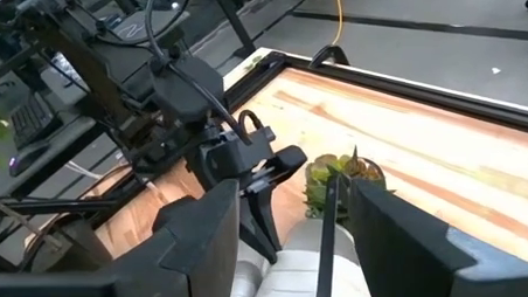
whats the distance gripper tips -> the small green plant seen at 353,165
Use cm. Leave out the unit.
37
